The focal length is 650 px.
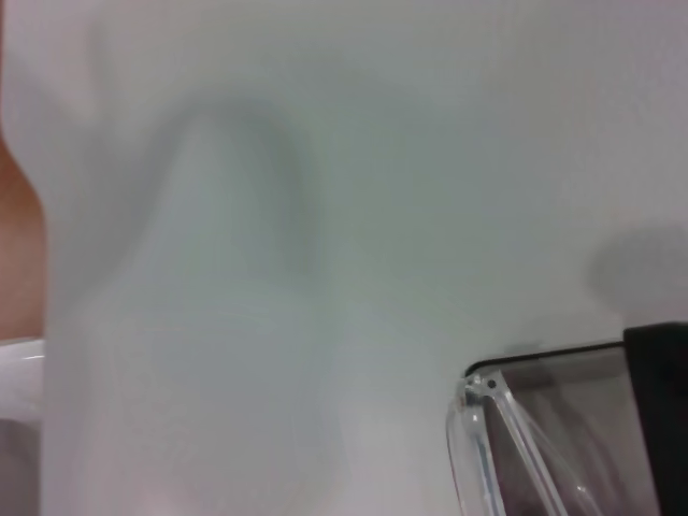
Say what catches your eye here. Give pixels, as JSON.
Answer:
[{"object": "glasses", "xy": [481, 413]}]

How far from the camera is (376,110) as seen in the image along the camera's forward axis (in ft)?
0.937

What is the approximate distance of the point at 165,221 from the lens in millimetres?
281

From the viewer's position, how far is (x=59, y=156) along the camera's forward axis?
0.953 feet

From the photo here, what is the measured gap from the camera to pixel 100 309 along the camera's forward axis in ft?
0.900

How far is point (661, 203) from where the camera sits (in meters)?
0.269

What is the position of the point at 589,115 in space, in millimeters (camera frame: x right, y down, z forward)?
(101, -61, 279)

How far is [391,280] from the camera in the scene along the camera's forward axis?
0.269 metres

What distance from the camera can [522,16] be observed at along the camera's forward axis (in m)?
0.290

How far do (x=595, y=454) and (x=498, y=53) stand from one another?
171mm

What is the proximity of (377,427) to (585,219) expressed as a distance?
0.120 metres

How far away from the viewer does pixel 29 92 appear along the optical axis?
0.978ft

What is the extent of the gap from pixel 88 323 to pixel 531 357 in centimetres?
18.1

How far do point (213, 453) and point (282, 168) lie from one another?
121mm

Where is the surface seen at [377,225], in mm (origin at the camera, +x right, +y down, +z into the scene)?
(11, -15, 275)
